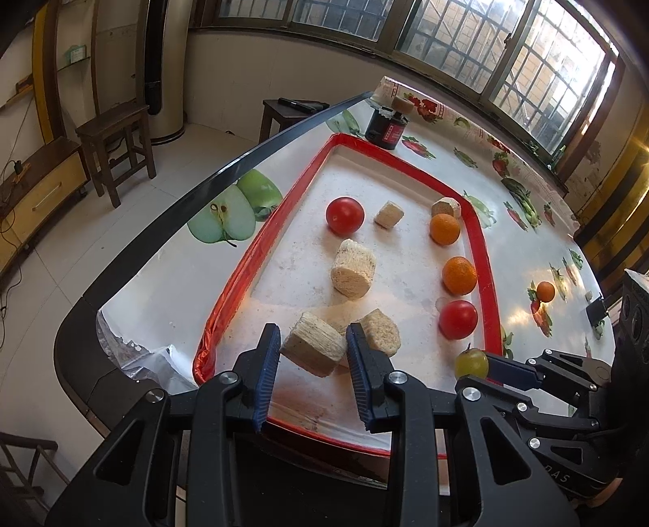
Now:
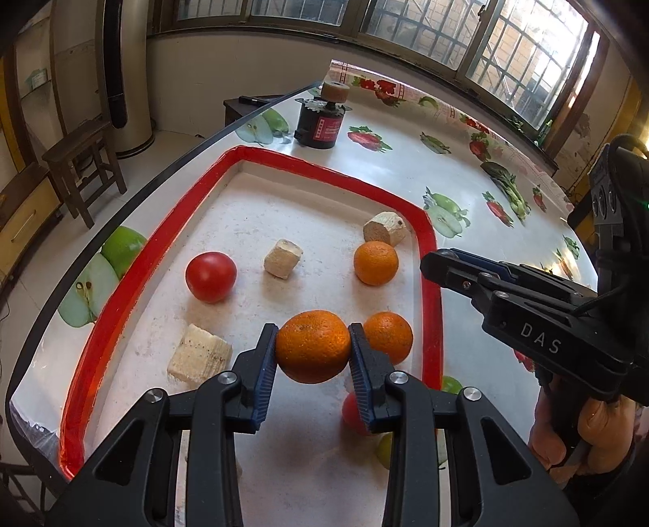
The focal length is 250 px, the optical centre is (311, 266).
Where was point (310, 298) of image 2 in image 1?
[406, 245]
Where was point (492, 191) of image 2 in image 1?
[511, 202]
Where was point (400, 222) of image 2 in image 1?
[458, 205]
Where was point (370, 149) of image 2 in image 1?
[420, 156]
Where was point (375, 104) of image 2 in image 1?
[417, 119]
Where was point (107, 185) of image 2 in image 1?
[136, 169]
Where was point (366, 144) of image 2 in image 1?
[416, 151]
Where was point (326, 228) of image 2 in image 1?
[406, 204]
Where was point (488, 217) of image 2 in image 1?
[509, 220]
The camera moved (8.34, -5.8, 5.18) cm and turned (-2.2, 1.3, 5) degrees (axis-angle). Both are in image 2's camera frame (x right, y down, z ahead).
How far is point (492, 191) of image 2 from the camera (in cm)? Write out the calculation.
Same point in image 1: (511, 202)
Lens distortion: too large to triangulate
Depth ≈ 39.3 cm
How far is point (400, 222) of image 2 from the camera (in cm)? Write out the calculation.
Same point in image 1: (458, 205)
Lens distortion: too large to triangulate
Depth ≈ 19.5 cm
